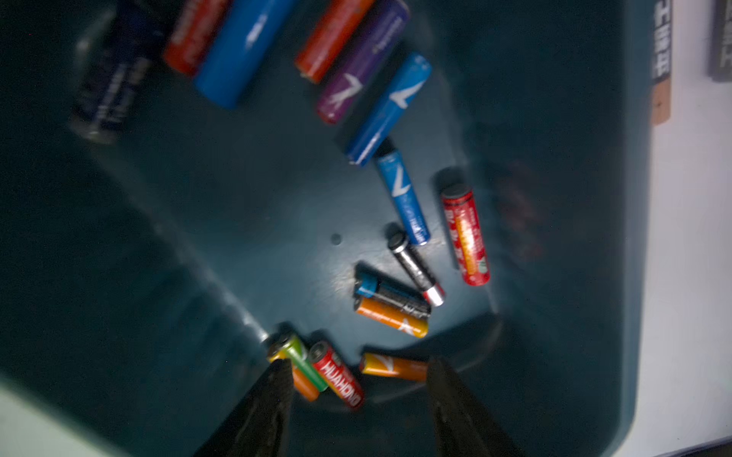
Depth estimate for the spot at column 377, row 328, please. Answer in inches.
6.0 inches
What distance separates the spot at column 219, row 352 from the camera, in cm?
12.0 centimeters
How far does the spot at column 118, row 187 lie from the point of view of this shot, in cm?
10.1 centimeters
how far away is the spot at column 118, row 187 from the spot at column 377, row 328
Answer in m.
0.137 meters
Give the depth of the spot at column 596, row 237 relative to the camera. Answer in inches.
2.9 inches
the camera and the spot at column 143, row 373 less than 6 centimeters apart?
no
